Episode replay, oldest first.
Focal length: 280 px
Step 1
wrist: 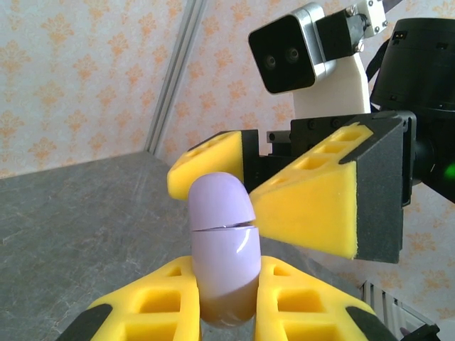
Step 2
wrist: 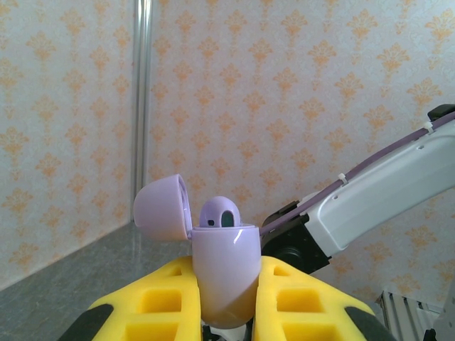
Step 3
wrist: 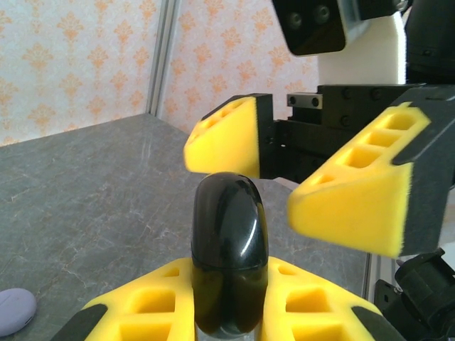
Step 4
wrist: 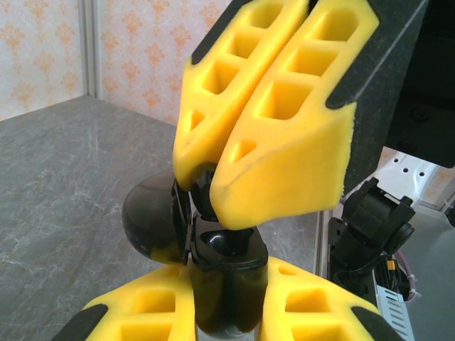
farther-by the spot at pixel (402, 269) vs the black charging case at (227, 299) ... 40.8cm.
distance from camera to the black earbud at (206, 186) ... 7.1cm.
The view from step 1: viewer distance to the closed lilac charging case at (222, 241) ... 7.3cm.
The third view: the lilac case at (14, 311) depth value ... 29.4cm.
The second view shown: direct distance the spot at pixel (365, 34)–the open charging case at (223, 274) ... 66.9cm.
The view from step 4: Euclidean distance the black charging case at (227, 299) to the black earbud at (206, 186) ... 2.7cm.
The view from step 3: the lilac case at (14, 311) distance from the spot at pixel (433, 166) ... 38.5cm.
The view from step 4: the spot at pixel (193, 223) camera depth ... 8.1cm.
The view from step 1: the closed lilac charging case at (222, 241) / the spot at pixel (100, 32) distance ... 64.9cm.
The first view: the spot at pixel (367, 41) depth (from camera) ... 60.5cm.
